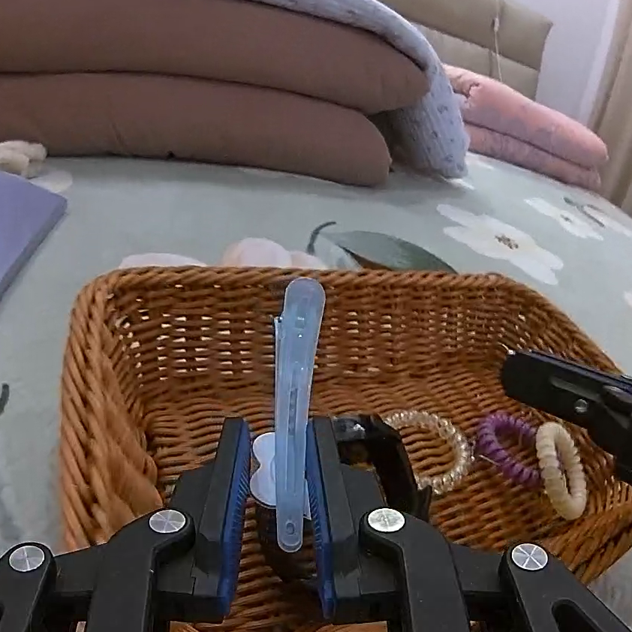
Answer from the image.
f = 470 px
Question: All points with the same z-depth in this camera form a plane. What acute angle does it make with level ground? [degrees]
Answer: 57

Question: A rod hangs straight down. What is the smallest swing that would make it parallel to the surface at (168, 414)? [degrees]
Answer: 88

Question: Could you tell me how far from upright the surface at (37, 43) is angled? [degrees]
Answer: 8

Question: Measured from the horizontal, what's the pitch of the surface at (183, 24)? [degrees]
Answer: 76

